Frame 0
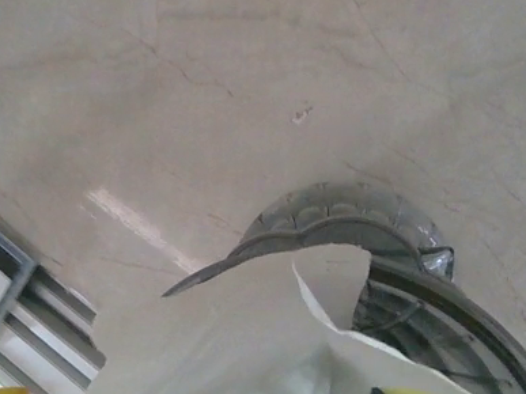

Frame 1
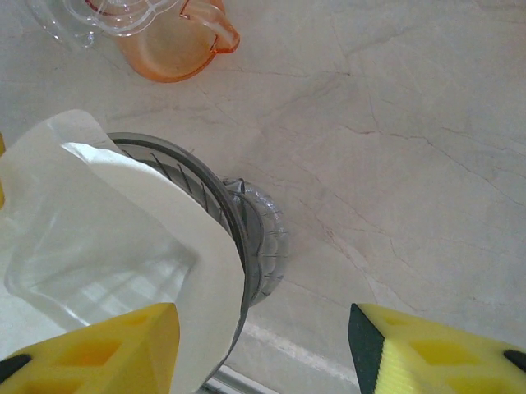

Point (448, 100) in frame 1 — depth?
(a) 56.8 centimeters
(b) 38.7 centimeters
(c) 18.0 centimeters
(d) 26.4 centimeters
d
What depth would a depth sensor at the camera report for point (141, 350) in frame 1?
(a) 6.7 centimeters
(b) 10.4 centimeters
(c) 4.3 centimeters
a
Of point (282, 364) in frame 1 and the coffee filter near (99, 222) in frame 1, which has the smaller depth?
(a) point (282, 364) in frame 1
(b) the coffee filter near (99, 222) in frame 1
b
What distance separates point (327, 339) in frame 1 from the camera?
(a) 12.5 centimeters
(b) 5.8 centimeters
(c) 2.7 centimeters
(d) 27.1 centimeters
d
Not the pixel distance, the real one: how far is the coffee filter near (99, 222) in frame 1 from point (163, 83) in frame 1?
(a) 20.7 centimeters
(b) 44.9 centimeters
a
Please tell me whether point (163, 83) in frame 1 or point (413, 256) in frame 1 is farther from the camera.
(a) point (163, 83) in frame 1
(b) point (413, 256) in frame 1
a
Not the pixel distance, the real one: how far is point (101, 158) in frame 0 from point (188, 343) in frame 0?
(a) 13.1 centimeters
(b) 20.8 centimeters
b
